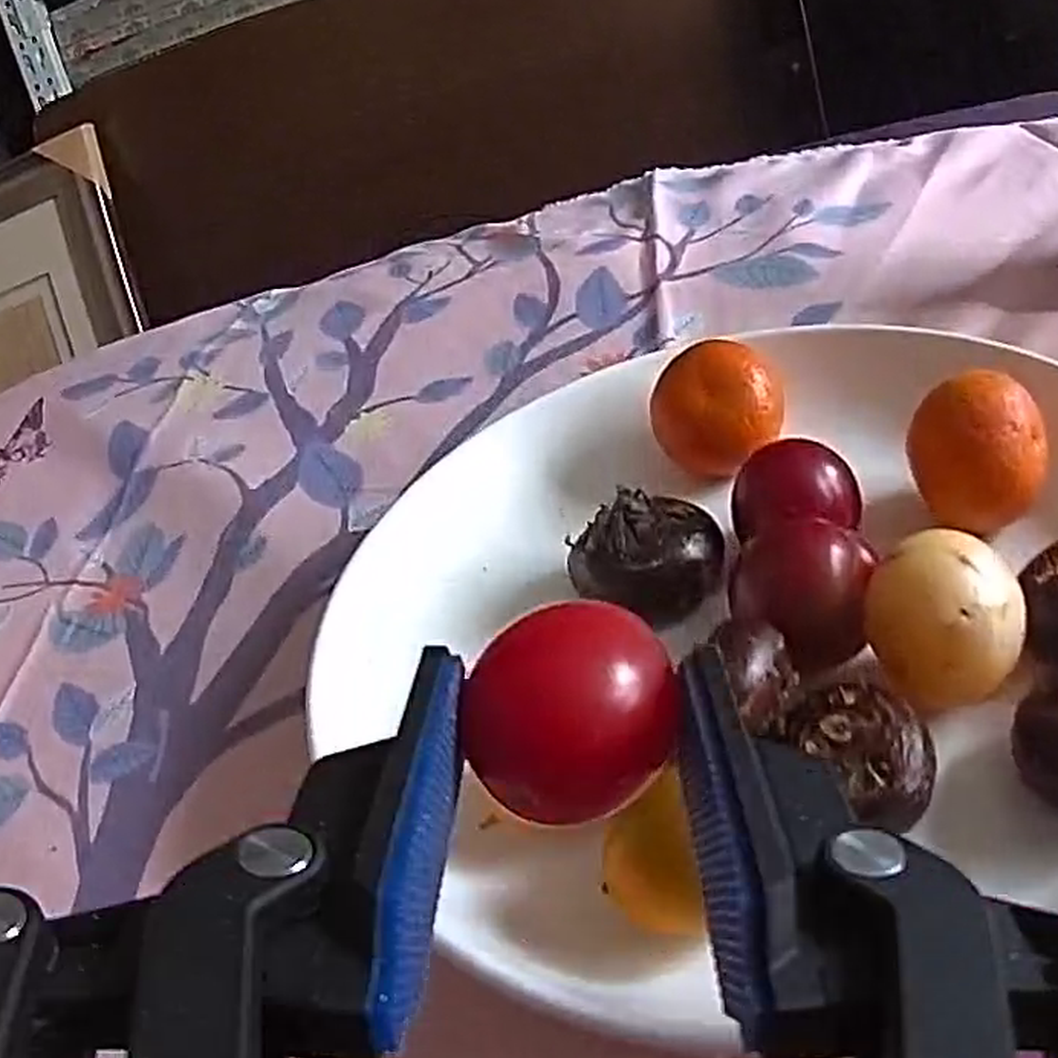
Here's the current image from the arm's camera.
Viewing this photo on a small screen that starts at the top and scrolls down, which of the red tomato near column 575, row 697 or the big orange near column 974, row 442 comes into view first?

the big orange

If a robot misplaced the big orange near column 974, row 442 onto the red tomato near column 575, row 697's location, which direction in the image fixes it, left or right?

right

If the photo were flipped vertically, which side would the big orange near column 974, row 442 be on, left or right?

right

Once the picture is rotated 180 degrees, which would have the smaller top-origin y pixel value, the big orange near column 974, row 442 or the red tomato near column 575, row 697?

the red tomato

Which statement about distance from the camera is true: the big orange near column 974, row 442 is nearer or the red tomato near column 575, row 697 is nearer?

the red tomato is nearer

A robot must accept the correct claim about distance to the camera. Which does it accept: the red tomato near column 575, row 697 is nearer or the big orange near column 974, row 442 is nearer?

the red tomato is nearer

